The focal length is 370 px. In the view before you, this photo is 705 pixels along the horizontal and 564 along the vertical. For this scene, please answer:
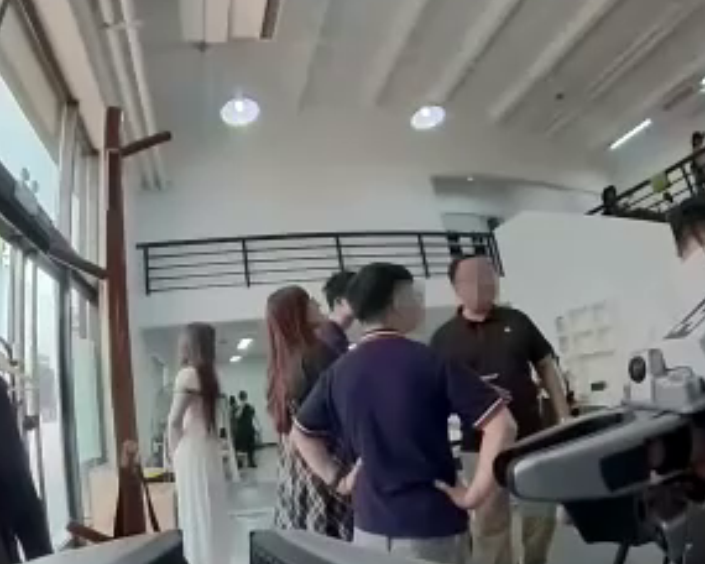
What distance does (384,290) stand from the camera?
1.204 m

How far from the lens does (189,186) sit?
5181mm

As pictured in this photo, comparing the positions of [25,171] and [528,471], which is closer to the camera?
[528,471]

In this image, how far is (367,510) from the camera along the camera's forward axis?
98.9 cm

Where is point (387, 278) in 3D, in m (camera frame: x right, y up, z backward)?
(0.107, 0.012, -1.217)

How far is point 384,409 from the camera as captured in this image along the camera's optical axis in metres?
1.038

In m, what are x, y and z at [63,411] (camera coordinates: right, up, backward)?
(-2.229, -0.991, -2.202)

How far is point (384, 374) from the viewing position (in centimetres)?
108.0

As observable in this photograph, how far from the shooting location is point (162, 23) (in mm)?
3476

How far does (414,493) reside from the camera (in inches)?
38.76

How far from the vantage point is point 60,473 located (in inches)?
77.28

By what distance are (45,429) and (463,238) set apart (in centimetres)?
628.2

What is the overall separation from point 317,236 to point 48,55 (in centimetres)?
403.4

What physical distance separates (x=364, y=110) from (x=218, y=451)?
599.3 cm

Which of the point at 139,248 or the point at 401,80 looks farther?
the point at 401,80

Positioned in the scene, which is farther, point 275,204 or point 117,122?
point 275,204

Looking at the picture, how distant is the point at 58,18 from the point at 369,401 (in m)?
3.792

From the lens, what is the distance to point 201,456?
64.56 inches

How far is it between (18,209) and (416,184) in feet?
18.276

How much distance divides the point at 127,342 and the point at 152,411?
172.38 inches

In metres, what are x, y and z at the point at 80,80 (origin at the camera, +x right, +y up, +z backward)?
(-2.512, 2.218, -2.975)

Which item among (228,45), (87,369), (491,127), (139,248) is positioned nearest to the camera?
(87,369)

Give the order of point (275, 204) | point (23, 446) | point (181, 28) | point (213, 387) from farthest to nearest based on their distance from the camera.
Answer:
point (275, 204) > point (181, 28) > point (213, 387) > point (23, 446)
